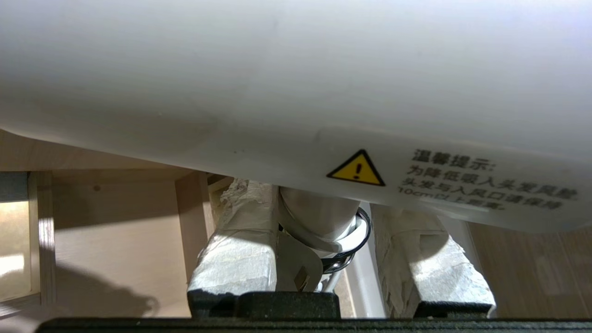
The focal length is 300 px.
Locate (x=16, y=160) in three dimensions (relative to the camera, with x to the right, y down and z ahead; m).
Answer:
(-0.330, -0.004, 0.354)

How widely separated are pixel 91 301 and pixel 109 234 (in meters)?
0.12

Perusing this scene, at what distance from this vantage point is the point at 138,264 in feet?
2.03

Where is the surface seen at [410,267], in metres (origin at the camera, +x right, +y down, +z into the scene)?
(0.033, 0.029, 0.084)

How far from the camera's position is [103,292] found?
1.853 ft

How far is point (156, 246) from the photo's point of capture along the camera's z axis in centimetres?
65.2

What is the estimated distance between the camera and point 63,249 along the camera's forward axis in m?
0.54

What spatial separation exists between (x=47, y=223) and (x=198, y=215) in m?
0.26

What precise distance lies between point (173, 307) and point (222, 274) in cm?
68.0

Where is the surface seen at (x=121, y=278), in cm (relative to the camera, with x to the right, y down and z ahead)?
(-34.5, 22.8, 59.2)

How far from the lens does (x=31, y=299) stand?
1.345 ft

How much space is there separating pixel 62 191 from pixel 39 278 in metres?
0.20

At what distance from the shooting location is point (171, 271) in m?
0.66

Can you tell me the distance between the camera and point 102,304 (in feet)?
1.84

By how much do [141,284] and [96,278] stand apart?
8.3 centimetres

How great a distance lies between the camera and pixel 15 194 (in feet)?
1.44

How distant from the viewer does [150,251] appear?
64.2 centimetres

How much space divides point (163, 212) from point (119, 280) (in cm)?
16.2
